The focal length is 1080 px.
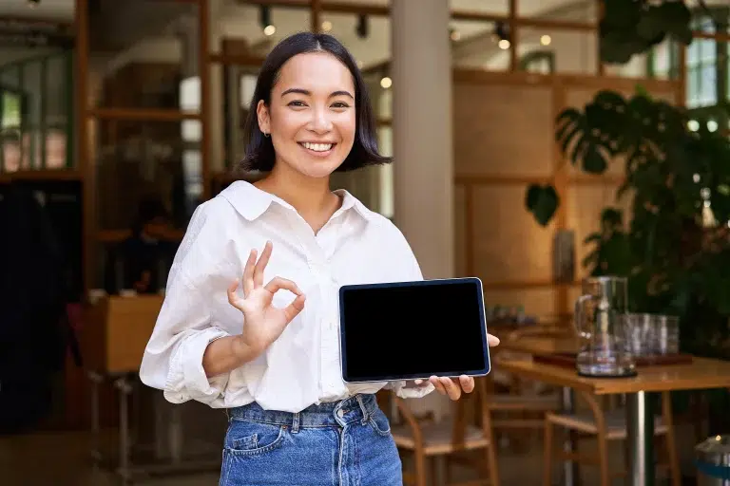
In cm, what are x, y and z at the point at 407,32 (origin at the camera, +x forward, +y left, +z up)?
(650, -26, 127)

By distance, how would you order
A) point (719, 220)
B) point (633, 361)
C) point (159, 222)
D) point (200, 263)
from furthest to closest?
1. point (159, 222)
2. point (719, 220)
3. point (633, 361)
4. point (200, 263)

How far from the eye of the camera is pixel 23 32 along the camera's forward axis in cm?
798

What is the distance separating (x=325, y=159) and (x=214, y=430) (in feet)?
20.2

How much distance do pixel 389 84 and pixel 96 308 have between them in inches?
110

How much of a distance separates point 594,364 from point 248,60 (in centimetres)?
498

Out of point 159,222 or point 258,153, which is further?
point 159,222

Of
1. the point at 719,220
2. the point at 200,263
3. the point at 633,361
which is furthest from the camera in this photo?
the point at 719,220

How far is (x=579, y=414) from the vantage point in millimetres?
5191

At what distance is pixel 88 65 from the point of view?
26.4 ft

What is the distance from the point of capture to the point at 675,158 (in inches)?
203

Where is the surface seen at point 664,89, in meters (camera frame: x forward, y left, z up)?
(9.38, -2.61, 1.34)

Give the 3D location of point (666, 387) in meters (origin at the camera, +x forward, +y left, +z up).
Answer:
(3.64, -1.02, -0.49)

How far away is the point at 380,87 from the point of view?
8.06m

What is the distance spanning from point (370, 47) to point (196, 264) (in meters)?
6.77

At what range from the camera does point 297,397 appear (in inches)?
65.5

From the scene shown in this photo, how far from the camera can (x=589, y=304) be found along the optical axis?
12.8 feet

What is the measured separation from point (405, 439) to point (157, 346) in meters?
3.08

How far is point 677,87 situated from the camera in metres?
9.42

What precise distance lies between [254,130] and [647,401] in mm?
2537

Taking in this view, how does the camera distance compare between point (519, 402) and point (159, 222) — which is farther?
point (159, 222)

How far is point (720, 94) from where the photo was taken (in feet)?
30.4
